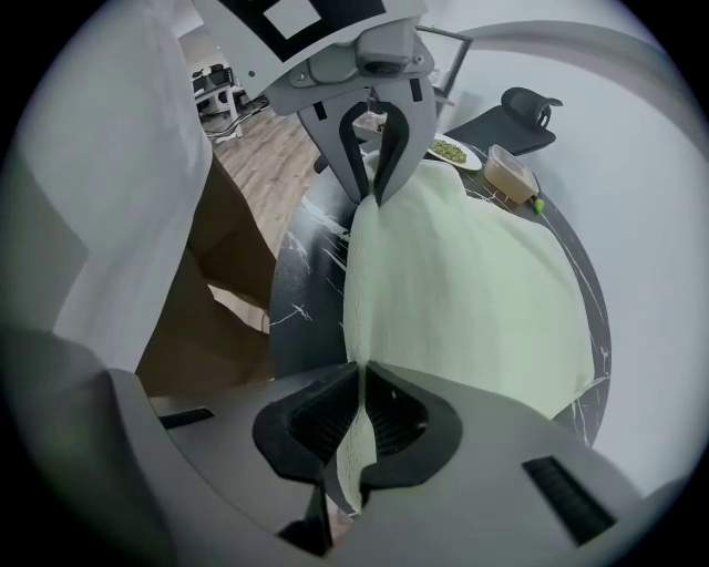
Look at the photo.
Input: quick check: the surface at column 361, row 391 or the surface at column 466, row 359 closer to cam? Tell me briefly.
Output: Should be the surface at column 361, row 391.
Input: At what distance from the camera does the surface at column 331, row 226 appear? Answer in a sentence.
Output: The surface at column 331, row 226 sits about 15.9 centimetres away.
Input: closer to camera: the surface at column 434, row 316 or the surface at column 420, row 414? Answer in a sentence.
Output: That would be the surface at column 420, row 414.
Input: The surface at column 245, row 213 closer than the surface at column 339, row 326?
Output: No.
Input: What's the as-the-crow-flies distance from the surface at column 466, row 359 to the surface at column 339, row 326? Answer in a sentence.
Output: It comes to 11.1 centimetres.
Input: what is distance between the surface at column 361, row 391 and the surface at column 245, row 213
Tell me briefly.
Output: Around 29.7 centimetres, point to point.
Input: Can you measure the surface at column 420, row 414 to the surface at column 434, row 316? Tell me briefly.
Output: approx 8.8 centimetres
